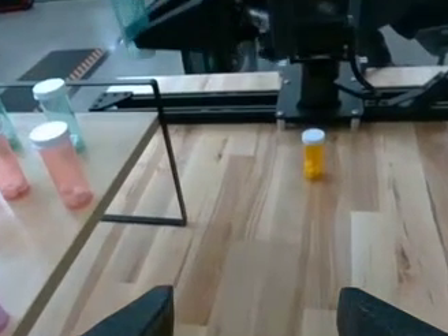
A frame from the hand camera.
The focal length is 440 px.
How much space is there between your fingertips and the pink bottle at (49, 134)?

Approx. 24.5 cm.

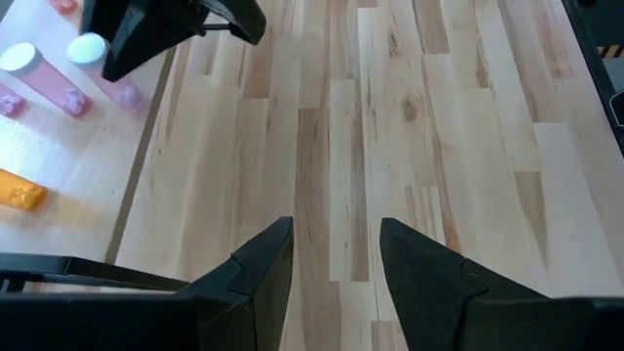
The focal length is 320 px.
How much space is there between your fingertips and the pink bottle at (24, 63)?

Approx. 26.5 cm.

